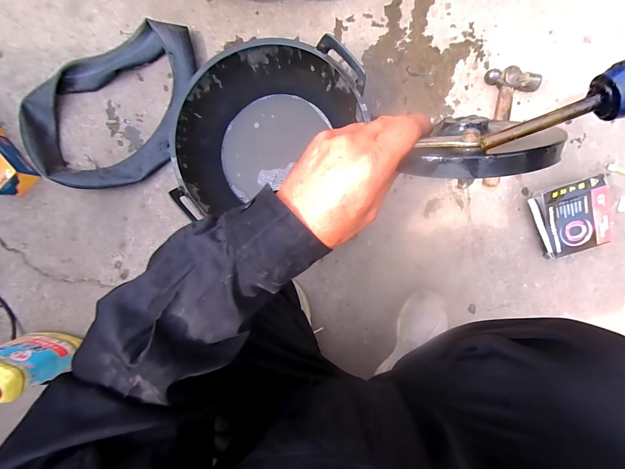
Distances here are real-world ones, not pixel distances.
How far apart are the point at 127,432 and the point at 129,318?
0.251 feet

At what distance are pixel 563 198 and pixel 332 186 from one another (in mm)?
630

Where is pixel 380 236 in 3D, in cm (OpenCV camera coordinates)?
(15.8, 0.5, 64.8)

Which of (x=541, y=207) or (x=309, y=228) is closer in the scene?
(x=309, y=228)

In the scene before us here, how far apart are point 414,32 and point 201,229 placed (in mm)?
682

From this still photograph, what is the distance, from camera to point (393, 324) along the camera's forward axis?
2.101 ft

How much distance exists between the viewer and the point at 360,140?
196 millimetres

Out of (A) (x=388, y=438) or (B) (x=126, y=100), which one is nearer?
(A) (x=388, y=438)

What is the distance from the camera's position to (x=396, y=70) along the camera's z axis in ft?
2.082

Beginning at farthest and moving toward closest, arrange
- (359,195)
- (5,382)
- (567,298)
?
(567,298)
(5,382)
(359,195)

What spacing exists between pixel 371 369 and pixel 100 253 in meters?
0.704

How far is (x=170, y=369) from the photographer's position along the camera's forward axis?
0.665 feet

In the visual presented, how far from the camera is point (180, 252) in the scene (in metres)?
0.222

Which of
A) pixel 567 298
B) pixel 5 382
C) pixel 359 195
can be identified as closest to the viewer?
pixel 359 195

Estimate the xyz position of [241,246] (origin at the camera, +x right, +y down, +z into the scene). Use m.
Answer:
(-0.051, 0.008, 0.202)

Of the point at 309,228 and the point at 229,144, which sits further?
the point at 229,144

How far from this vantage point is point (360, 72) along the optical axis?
0.486m

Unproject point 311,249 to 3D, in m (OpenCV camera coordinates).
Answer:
(-0.001, 0.012, 0.210)

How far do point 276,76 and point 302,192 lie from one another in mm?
500

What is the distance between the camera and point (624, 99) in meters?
0.145

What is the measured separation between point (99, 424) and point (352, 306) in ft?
1.722

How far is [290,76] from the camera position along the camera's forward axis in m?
0.592

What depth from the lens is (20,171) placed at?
665mm
